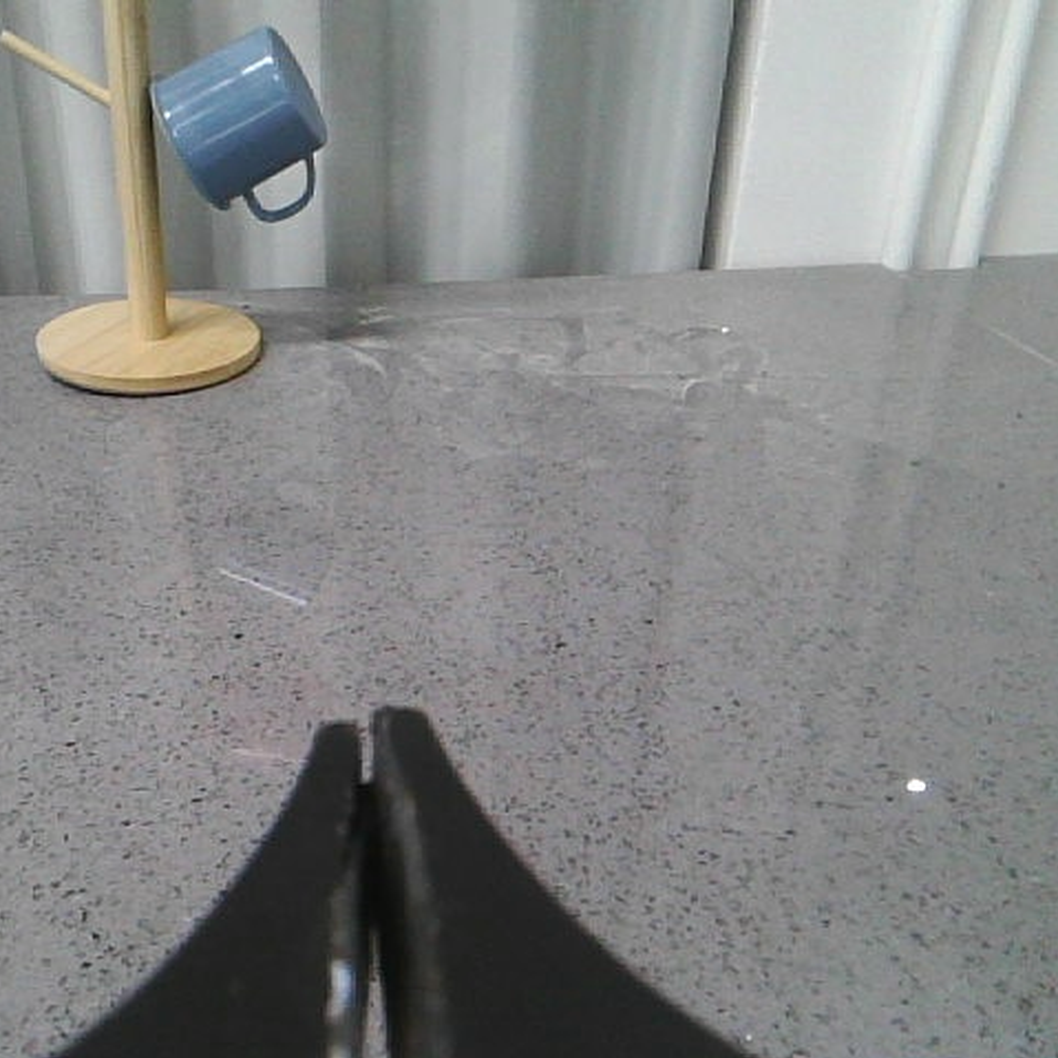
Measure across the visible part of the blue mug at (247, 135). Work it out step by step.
Physical size: about 7.5 cm
Edge pixels: (186, 167), (314, 102)
Apparent size = sqrt((314 - 186)^2 + (167 - 102)^2) = 144 px
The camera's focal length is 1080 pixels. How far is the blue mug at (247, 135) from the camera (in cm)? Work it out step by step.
Depth = focal length * physical size / apparent size = 1080 * 7.5 / 144 = 56.2 cm
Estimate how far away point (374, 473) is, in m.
0.492
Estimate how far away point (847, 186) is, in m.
0.750
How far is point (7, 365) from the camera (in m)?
0.620
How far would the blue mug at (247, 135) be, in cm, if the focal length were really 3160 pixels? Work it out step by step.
Depth = focal length * physical size / apparent size = 3160 * 7.5 / 144 = 164.6 cm
